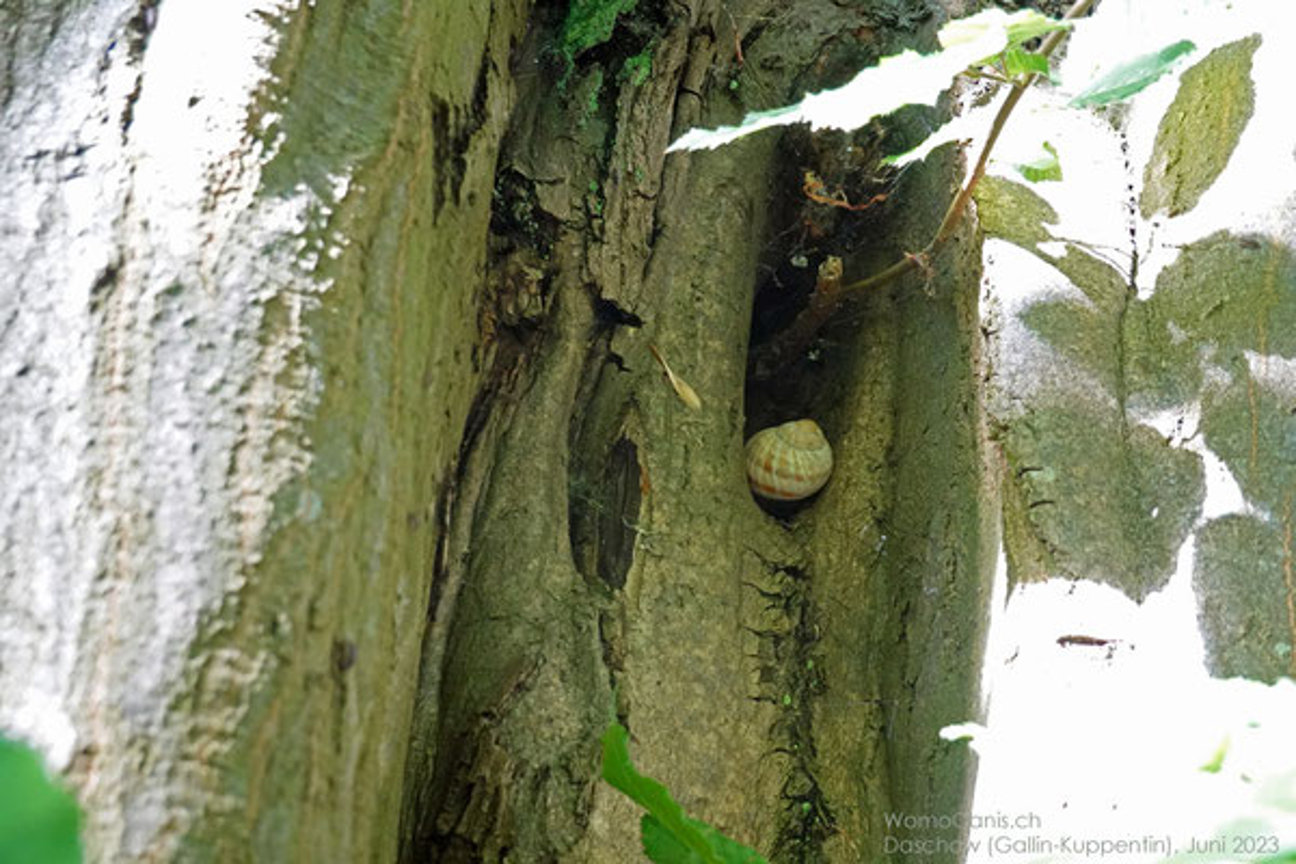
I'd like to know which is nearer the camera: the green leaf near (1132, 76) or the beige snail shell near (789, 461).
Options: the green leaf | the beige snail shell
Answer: the green leaf
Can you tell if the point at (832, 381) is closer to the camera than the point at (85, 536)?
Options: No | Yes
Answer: No
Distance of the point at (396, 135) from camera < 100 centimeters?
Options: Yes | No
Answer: Yes
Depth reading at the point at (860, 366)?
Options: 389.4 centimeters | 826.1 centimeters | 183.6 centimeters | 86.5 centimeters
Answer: 86.5 centimeters
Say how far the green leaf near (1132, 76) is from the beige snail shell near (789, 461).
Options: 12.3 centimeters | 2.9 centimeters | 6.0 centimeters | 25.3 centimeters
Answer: 25.3 centimeters
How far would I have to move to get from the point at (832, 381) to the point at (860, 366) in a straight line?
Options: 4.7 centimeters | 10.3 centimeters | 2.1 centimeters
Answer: 2.1 centimeters
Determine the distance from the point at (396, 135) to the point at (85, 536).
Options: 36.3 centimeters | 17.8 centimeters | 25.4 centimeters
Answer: 17.8 centimeters
